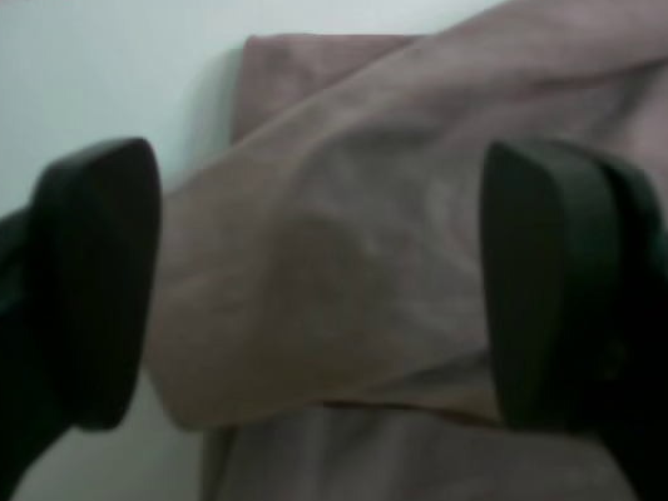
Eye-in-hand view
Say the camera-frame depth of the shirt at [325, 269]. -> roughly 6.5 in
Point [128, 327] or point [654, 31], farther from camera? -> point [654, 31]
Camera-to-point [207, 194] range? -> roughly 7.1 in
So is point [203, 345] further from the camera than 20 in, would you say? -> no
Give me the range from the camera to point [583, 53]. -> roughly 6.5 in
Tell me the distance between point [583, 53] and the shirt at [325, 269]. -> roughly 3.3 in
